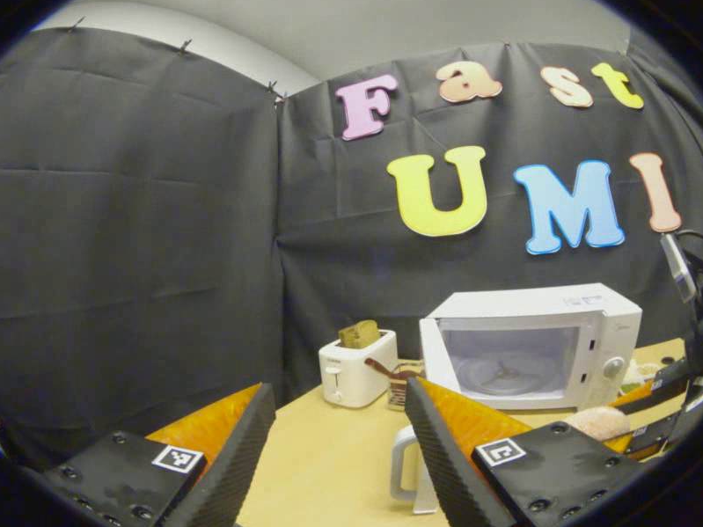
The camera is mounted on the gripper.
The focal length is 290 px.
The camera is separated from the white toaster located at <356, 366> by 600 mm.
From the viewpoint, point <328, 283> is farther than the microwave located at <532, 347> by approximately 417 mm.
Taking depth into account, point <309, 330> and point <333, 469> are 735 mm apart.
